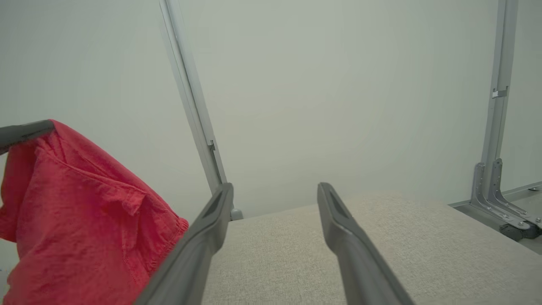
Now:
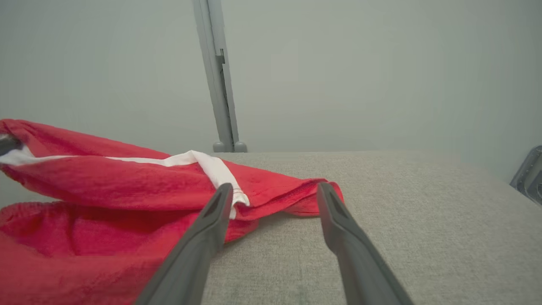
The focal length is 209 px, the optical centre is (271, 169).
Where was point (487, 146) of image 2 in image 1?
[439, 172]
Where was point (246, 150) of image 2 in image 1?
[242, 216]
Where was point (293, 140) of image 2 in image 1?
[281, 198]
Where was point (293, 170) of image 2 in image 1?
[284, 226]
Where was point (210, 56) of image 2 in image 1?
[202, 145]
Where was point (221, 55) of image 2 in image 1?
[211, 144]
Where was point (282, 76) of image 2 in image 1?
[262, 150]
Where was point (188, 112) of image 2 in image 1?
[188, 191]
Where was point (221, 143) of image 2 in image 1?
hidden
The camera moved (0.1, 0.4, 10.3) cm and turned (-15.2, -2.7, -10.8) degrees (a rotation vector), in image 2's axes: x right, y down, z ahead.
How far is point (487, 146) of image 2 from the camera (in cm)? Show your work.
In image 1: (439, 172)
Lens distortion: too large to triangulate
Depth by eye ≈ 60.6 cm
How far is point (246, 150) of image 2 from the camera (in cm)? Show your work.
In image 1: (242, 216)
Lens distortion: small
Corrected for the turn = (242, 216) rotated by (15.2, 2.7, 10.8) degrees = (250, 155)
Disparity in y = 155 - 150 = 5 px, too small to triangulate
Depth by eye ≈ 67.9 cm
